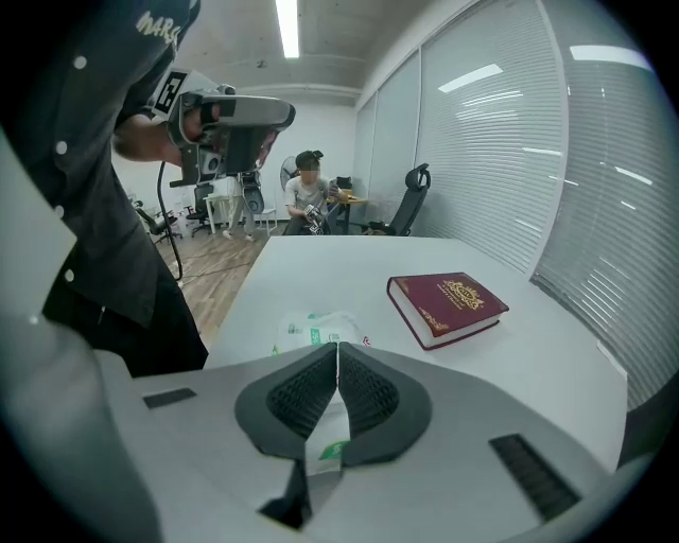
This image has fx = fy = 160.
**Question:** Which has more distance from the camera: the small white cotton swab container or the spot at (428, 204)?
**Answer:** Small white cotton swab container not found

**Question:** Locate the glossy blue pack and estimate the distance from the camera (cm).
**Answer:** Not found

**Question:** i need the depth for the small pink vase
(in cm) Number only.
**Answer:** Not in this picture

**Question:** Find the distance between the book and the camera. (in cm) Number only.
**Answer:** 24.1

